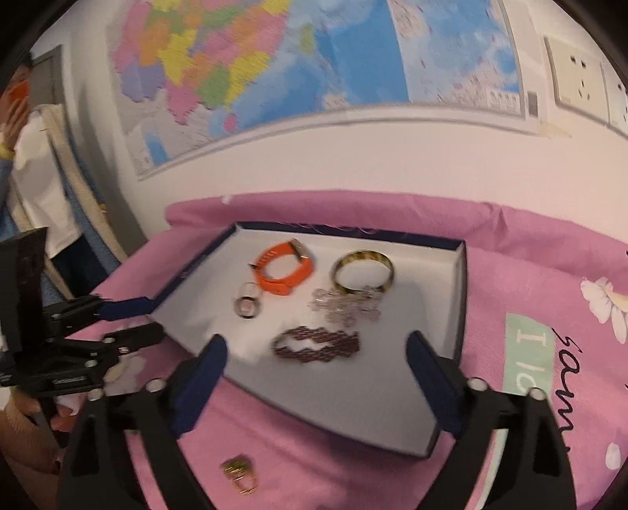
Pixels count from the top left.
Destination is the pink cloth at x=289, y=457. Moving the orange watch there: closer to the camera or farther from the camera?
a. closer
b. farther
a
vertically in the picture, does the pink cloth at x=289, y=457 go down or up to reach the orange watch?
a. down
b. up
b
Quick check: is the orange watch narrow enough for fingers that open to 26 mm?
a. Yes
b. No
b
